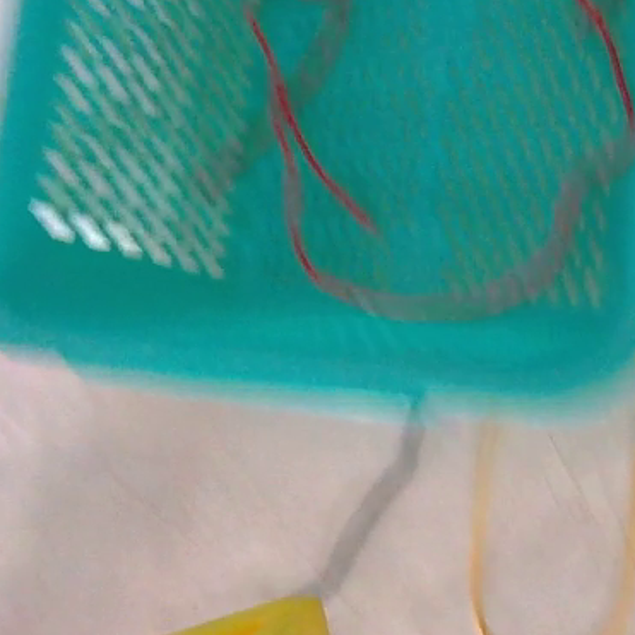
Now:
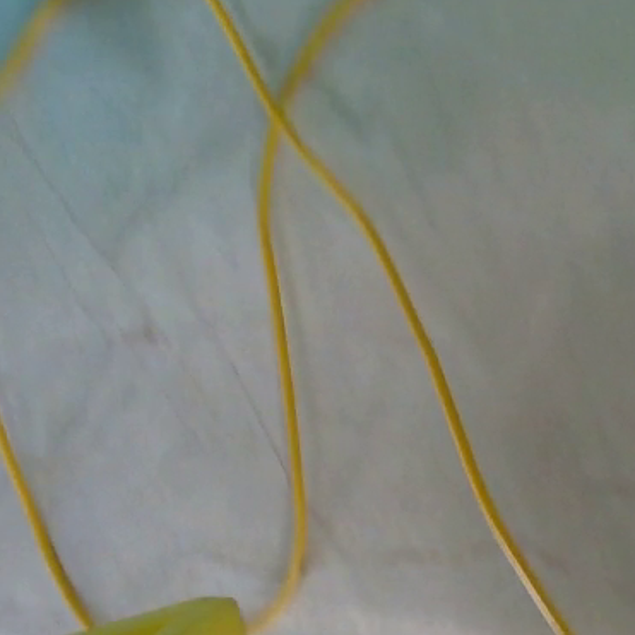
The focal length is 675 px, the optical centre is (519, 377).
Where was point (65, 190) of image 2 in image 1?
[557, 438]
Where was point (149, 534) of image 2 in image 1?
[562, 615]
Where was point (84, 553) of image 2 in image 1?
[522, 619]
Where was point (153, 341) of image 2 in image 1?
[587, 518]
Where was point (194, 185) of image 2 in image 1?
[625, 449]
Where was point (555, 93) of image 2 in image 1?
out of view
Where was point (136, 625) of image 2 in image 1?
on the gripper
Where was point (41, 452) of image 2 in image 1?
[511, 561]
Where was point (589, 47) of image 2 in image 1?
out of view
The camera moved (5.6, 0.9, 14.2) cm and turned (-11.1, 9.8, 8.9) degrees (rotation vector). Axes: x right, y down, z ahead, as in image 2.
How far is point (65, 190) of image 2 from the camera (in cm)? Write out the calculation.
In image 1: (557, 438)
Lens distortion: small
Corrected for the turn = (557, 438) rotated by (11.1, -9.8, -8.9) degrees = (440, 309)
Shift in x = 440 - 65 = 375 px
Pixels from centre = 440 - 519 = -79 px
Depth = (focal length × move right - pixels from centre × move ahead) / shift = (675 × 5.6 - (-79) × 14.2) / 375 = (3780 - (-1121.8)) / 375 = 4901.8 / 375 = 13.1 cm
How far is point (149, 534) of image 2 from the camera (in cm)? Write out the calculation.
In image 1: (562, 615)
Lens distortion: small
Corrected for the turn = (562, 615) rotated by (11.1, -9.8, -8.9) degrees = (472, 476)
Shift in x = 472 - 149 = 323 px
Pixels from centre = 472 - 519 = -47 px
Depth = (focal length × move right - pixels from centre × move ahead) / shift = (675 × 5.6 - (-47) × 14.2) / 323 = (3780 - (-667.4)) / 323 = 4447.4 / 323 = 13.8 cm
